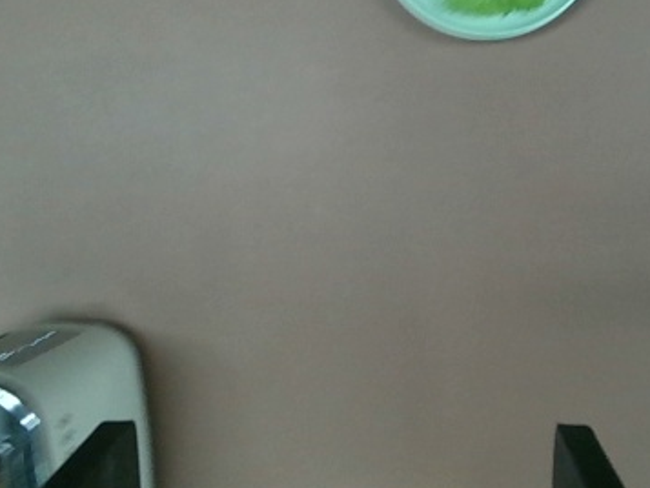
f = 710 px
Query: Distance from the toaster at pixel (4, 474) to the surface at (0, 24), in centimeters? Tell me briefly.
Result: Just about 40.9 centimeters.
Query: The toaster at pixel (4, 474) is it farther from camera than the surface at (266, 421)? (Y/N)
Result: N
Query: For this photo, is the surface at (99, 450) or the surface at (144, 206) closer to the camera? Answer in a sentence.
Result: That's the surface at (99, 450).
Query: In this picture, how far from the camera is the surface at (512, 401), in centimeters? Answer in a sentence.
Result: It's roughly 65.3 centimeters from the lens.
